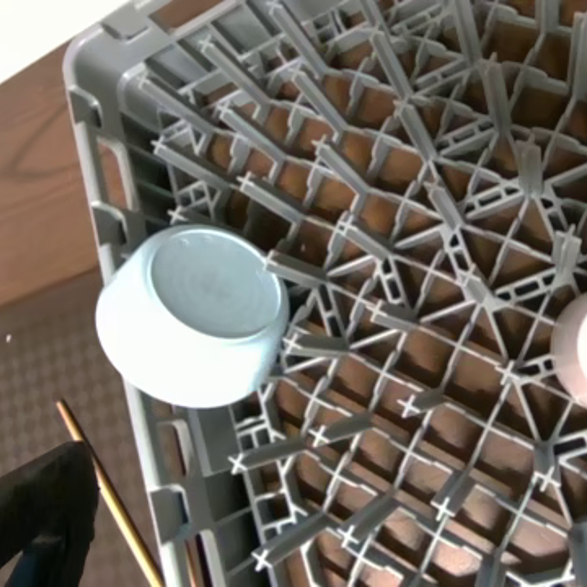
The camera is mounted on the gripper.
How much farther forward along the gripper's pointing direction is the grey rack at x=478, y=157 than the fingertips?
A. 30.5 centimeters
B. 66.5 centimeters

A

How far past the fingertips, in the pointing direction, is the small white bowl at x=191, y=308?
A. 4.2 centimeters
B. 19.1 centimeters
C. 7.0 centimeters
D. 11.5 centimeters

B

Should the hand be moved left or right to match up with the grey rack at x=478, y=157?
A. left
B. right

B

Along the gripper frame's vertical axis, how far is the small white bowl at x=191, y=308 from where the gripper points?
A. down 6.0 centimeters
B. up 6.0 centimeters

A

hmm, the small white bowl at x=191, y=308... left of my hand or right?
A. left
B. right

A

